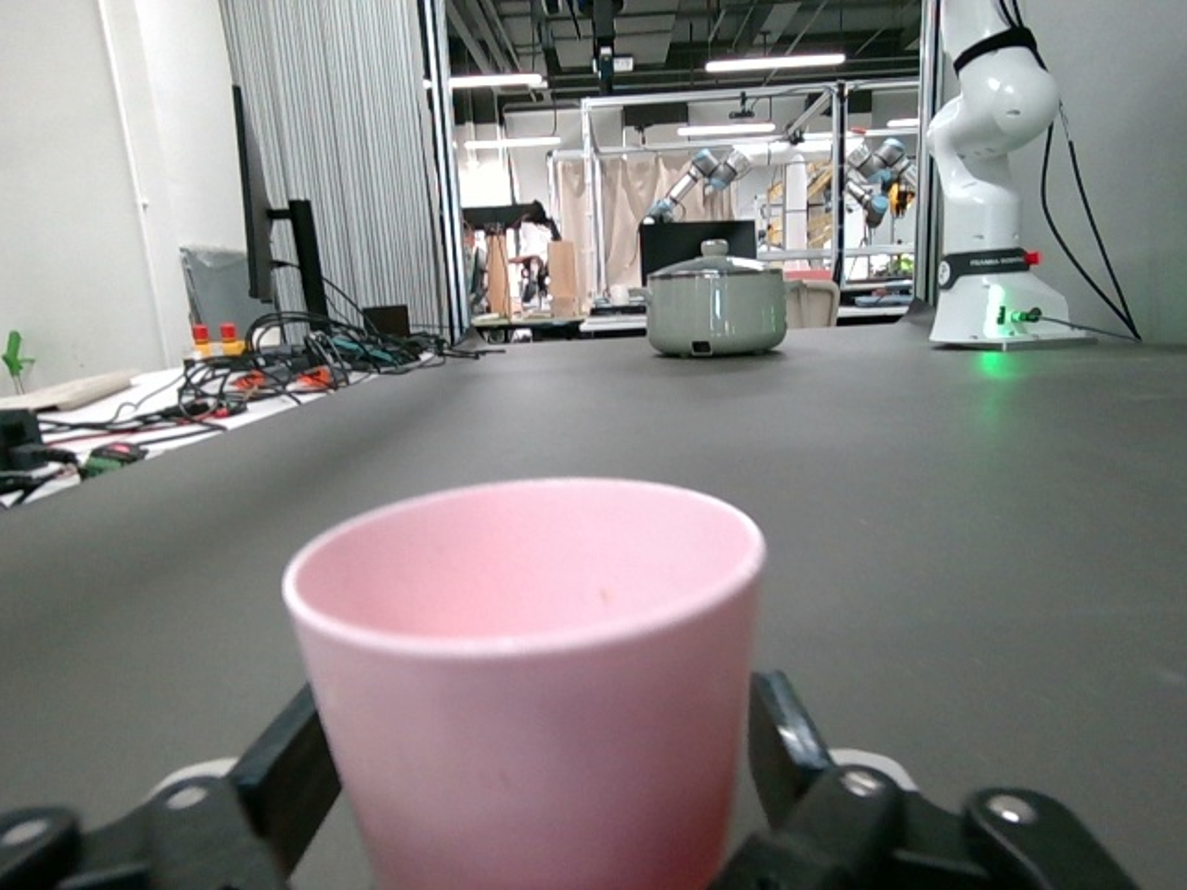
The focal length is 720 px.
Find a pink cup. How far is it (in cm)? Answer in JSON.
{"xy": [525, 649], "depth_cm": 8.6}
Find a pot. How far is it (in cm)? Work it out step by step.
Location: (718, 305)
Edges: (648, 299), (785, 299)
Span in pixels = 785 − 648 = 137 px
Actual span ≈ 23.4 cm
Depth = focal length × actual span / span in pixels = 720 × 23.4 / 137 = 123.0 cm
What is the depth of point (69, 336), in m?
2.496
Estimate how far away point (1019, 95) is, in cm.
98.5
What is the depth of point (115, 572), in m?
0.353
